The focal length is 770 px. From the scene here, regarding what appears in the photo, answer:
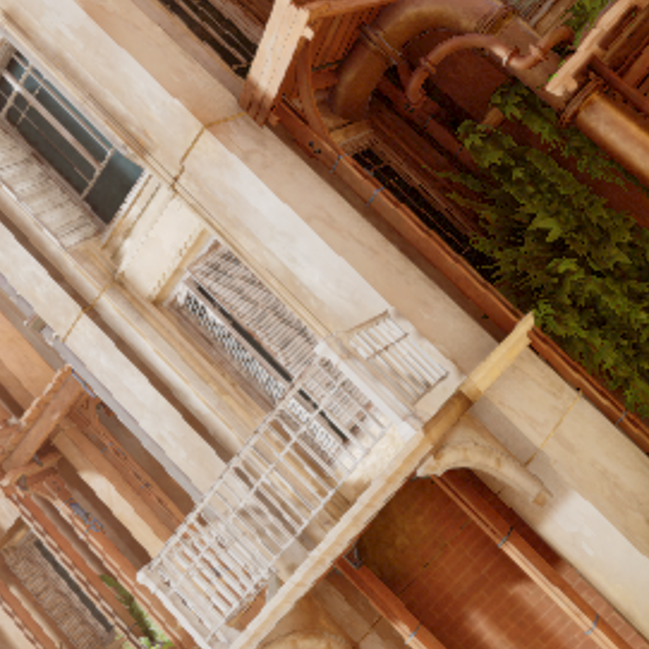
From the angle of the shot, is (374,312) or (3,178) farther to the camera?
(3,178)

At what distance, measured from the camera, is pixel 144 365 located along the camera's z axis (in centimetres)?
956

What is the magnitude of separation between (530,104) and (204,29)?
460 centimetres

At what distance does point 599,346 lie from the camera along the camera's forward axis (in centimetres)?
811

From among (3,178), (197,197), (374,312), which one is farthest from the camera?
(3,178)

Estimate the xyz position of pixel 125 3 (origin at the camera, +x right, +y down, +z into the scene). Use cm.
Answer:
(-230, -381, 916)

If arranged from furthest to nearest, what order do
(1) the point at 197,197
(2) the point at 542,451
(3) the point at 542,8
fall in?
(3) the point at 542,8
(1) the point at 197,197
(2) the point at 542,451

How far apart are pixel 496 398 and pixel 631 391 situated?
1.73m

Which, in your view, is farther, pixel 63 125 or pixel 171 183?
pixel 63 125

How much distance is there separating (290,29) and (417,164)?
2851 millimetres

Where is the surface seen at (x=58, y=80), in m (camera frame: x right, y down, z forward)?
(-3.07, -2.95, 9.50)

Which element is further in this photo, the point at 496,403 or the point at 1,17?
the point at 1,17

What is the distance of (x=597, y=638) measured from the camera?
7156 millimetres

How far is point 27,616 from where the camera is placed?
16.4 metres

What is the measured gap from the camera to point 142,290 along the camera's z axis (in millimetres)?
9585

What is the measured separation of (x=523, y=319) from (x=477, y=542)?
2.30 meters

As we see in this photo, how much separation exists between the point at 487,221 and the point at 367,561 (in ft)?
13.7

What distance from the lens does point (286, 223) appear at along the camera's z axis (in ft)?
26.7

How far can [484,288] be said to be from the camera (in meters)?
8.13

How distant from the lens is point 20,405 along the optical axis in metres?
15.6

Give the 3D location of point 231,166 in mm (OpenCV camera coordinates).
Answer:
(-947, -1713, 8311)

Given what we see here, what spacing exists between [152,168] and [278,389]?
290 cm

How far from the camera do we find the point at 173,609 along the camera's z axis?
8175mm
